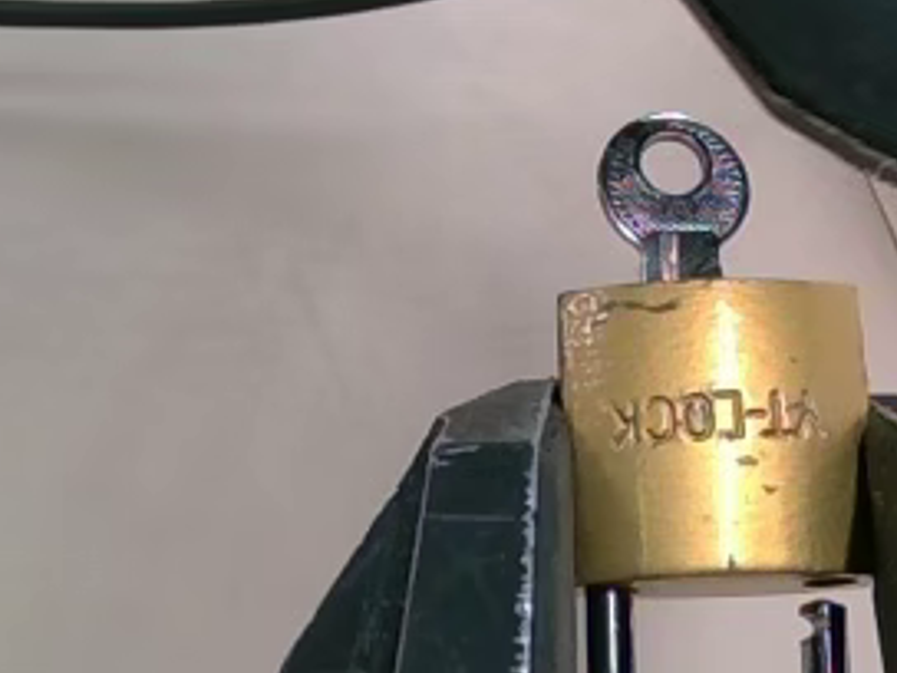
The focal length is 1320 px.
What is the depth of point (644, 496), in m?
0.093
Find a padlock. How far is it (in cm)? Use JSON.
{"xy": [710, 447], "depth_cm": 9.3}
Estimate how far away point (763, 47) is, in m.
0.122
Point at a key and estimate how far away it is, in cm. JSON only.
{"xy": [667, 199], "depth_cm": 10.9}
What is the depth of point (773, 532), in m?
0.092
